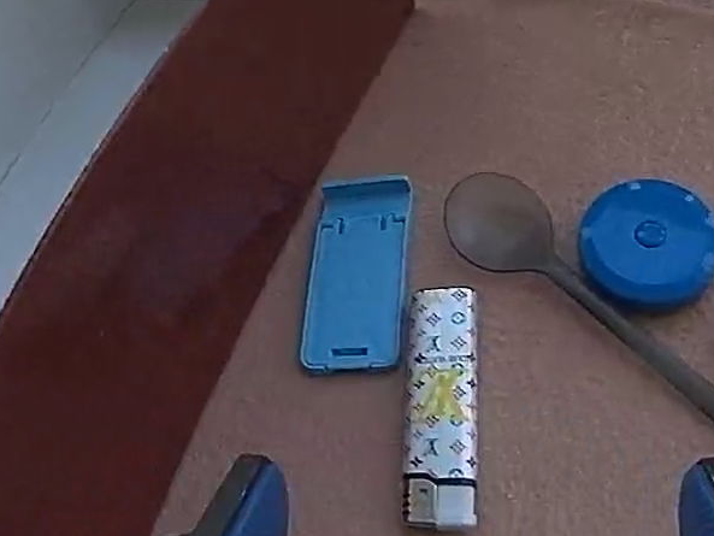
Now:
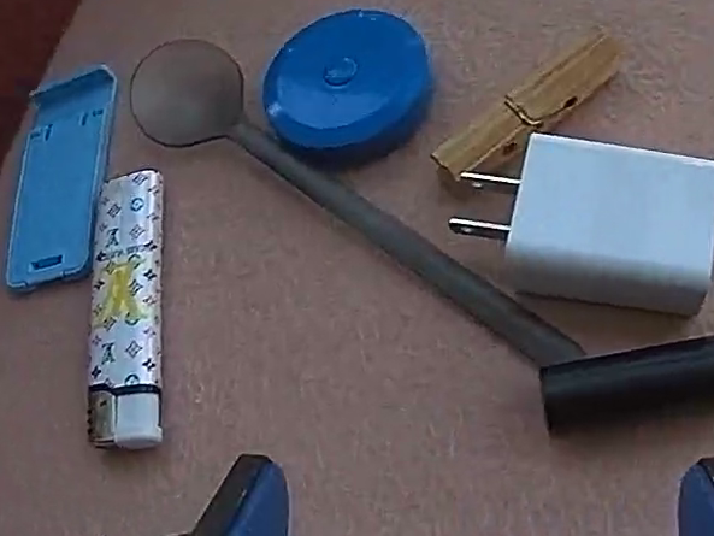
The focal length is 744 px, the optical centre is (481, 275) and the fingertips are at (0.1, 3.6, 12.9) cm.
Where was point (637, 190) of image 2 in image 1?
out of view
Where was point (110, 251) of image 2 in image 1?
[430, 355]
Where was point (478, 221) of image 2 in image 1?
out of view
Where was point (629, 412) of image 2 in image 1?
out of view
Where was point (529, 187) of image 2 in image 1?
out of view
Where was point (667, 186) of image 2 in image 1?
out of view
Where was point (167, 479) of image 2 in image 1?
out of view
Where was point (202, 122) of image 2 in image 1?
[517, 254]
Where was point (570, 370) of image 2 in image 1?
out of view
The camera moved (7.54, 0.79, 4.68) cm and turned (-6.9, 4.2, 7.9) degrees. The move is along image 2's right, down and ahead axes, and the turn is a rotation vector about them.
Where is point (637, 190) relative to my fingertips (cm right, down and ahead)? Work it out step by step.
In image 1: out of view, so can't triangulate
Estimated depth ≈ 16.7 cm
Right of the camera = (x - centre x) × depth / focal length = (637 - 481) × 16.7 / 744 = 3.5 cm
Down from the camera = (y - centre y) × depth / focal length = (190 - 275) × 16.7 / 744 = -1.9 cm
From the fingertips = (right, down, depth) - fingertips = (3.5, -1.9, 16.7) - (0.1, 3.6, 12.9) = (3.4, -5.5, 3.8) cm
Would closing now pinch that exact spot? no
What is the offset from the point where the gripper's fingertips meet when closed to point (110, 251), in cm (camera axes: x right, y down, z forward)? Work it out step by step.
In image 1: (430, 355)
Lens distortion: too large to triangulate
Estimated depth ≈ 19.7 cm
Right of the camera ≈ -10.8 cm
Down from the camera ≈ -0.7 cm
From the fingertips = (right, down, depth) - fingertips = (-10.8, -0.7, 19.7) - (0.1, 3.6, 12.9) = (-10.9, -4.3, 6.8) cm
Would closing now pinch that exact spot? no
